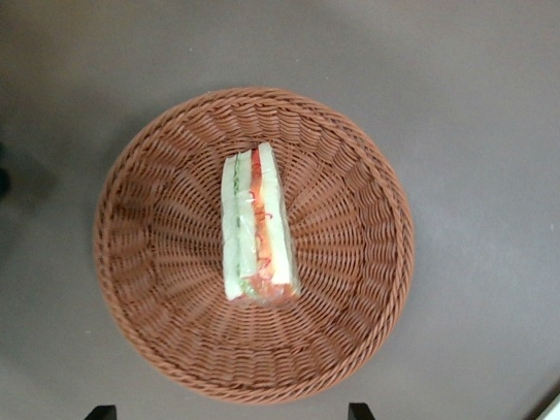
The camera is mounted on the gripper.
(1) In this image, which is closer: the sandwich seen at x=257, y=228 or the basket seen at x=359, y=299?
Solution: Comparing the sandwich seen at x=257, y=228 with the basket seen at x=359, y=299, the nearer to the camera is the sandwich.
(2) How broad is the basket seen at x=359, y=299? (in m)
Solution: The width of the basket seen at x=359, y=299 is 0.292 m.
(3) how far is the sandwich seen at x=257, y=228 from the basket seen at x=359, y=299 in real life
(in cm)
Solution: Between the basket seen at x=359, y=299 and the sandwich seen at x=257, y=228, the distance is 14.9 cm.
